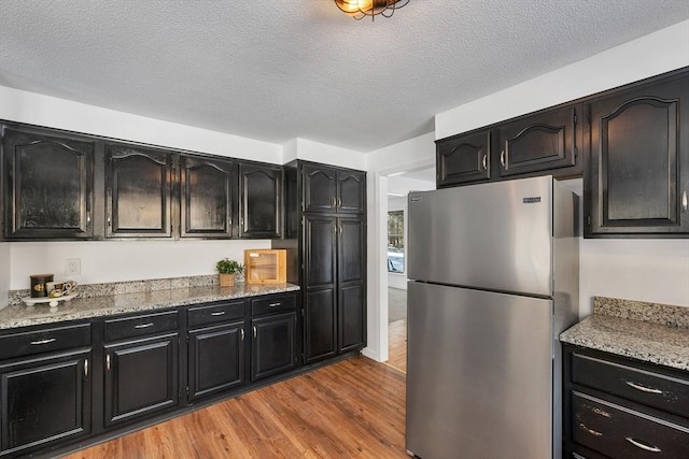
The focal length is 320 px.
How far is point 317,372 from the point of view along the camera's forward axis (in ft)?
11.0

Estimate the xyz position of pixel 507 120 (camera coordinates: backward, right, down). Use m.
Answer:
(-2.13, 1.10, -0.74)

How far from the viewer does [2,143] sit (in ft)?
6.89

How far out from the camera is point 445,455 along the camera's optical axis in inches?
73.1

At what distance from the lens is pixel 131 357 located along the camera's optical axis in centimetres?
230

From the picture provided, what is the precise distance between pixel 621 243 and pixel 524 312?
2.84 feet

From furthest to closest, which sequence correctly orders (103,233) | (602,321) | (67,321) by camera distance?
(103,233) > (67,321) > (602,321)

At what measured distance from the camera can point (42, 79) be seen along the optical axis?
2049mm

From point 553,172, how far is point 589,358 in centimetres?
105

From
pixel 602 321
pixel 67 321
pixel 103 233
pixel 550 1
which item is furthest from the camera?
pixel 103 233

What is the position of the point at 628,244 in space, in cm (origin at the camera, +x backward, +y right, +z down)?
(-184, 166, 9)

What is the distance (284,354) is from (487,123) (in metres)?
2.71

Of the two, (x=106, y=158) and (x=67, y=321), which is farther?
(x=106, y=158)

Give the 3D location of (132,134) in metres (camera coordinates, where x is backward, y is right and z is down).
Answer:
(-2.65, -1.78, -0.80)

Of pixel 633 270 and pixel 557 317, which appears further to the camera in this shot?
pixel 633 270

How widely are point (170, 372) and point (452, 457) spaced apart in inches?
82.6

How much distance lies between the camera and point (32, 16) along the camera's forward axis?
1.47 metres

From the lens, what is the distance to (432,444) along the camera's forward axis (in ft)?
6.32

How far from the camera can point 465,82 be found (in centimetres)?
208

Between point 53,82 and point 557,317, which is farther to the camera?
point 53,82

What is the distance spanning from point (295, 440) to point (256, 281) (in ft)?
5.29

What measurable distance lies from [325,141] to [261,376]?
8.01 ft

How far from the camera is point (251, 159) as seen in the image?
3.33 meters
